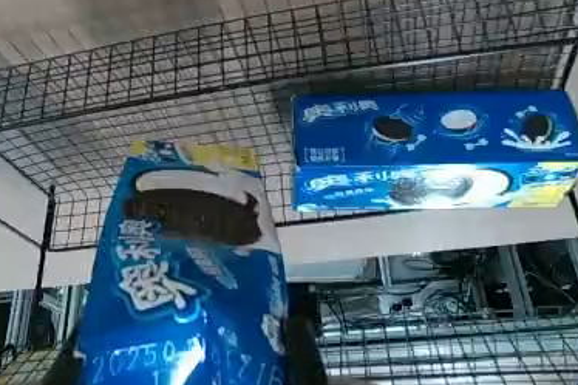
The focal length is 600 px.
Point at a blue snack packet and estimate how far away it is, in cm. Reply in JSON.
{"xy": [186, 331], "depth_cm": 12.8}
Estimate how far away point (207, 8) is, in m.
0.33
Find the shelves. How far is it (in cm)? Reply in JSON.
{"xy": [258, 53], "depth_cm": 35.6}
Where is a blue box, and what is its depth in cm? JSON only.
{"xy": [438, 149], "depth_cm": 35.4}
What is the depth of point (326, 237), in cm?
61.2
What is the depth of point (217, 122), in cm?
42.1
